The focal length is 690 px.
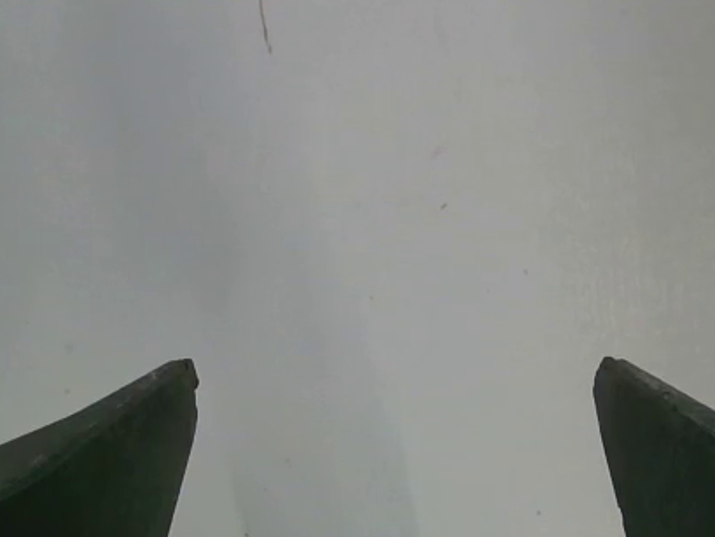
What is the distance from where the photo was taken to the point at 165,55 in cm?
33.7

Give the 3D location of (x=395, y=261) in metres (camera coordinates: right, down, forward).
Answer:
(0.020, -0.003, 0.353)

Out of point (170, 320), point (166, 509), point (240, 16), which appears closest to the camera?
point (166, 509)

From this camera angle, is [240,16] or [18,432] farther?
[18,432]

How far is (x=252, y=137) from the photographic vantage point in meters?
0.343

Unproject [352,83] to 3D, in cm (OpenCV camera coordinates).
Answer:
(-0.2, -9.1, 33.9)

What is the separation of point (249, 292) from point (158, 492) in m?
0.231

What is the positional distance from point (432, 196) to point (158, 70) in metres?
0.147

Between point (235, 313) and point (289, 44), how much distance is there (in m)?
0.137

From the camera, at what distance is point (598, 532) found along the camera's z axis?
0.379 metres

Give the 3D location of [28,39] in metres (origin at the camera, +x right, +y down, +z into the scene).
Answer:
(-0.155, -0.108, 0.335)

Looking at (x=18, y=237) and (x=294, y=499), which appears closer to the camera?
(x=18, y=237)

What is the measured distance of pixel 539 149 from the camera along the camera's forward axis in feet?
1.131

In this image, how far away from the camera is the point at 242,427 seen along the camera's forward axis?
1.202ft

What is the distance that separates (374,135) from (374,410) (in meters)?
0.144

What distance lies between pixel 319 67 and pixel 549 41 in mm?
115

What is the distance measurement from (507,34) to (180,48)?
0.159 meters

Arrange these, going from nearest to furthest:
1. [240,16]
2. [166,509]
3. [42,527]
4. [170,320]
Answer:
[42,527]
[166,509]
[240,16]
[170,320]

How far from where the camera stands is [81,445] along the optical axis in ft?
0.323

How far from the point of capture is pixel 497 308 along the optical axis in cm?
35.8

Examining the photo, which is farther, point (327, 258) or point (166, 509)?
point (327, 258)

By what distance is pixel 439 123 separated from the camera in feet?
1.124

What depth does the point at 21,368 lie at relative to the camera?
1.182 feet
